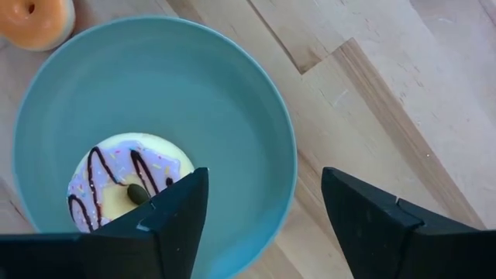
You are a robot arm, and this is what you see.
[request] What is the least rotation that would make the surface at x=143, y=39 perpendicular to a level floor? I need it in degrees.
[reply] About 50°
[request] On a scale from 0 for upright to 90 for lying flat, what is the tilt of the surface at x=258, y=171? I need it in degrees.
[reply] About 79°
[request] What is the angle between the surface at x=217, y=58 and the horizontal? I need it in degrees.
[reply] About 33°
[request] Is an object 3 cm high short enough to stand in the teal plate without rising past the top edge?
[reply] Nope
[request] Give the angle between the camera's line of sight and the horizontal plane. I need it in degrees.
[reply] About 84°
